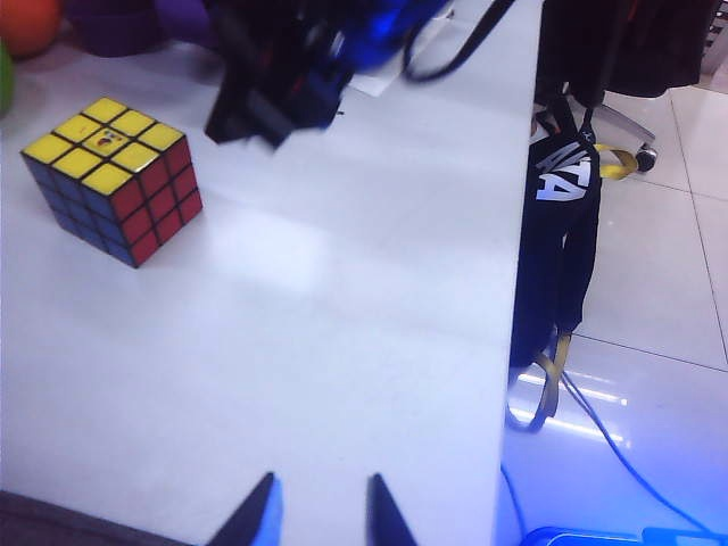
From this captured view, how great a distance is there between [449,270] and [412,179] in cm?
8.0

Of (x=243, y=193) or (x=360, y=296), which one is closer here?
(x=360, y=296)

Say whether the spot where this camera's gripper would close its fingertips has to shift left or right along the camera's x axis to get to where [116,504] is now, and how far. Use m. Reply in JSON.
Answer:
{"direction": "left", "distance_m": 0.100}

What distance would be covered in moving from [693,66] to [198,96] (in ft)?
3.942

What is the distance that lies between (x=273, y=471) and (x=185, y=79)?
0.992ft

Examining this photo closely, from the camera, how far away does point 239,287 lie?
29.2 cm

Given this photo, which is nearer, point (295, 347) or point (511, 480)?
point (295, 347)

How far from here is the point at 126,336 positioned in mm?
266

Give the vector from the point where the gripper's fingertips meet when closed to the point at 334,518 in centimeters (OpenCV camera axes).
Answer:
(-0.8, 6.9, 13.3)

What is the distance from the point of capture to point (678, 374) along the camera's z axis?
124.4cm

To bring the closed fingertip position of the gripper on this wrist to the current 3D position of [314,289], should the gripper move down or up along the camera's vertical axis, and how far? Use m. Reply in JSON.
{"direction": "up", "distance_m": 0.029}

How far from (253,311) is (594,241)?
0.929 metres

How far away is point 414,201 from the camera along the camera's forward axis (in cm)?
34.8

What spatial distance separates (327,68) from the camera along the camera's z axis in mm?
200

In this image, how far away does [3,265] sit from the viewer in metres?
0.281

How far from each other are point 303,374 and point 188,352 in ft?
0.196

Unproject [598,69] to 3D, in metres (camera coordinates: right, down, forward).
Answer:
(0.487, -0.443, 1.123)

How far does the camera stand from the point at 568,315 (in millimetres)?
1163

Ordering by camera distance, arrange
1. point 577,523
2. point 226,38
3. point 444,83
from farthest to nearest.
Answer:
point 577,523 > point 444,83 > point 226,38

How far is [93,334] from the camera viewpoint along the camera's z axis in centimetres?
26.4

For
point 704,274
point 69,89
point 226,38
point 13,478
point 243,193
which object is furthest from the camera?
point 704,274

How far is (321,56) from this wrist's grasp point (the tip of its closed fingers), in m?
0.158

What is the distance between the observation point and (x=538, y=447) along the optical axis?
1100 millimetres

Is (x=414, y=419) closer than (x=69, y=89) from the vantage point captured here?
Yes

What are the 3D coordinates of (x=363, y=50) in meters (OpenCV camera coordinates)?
(-0.004, -0.087, 0.200)

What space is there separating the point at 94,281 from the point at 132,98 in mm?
161

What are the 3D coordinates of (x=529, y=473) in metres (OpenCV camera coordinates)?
(0.319, 0.409, 1.063)
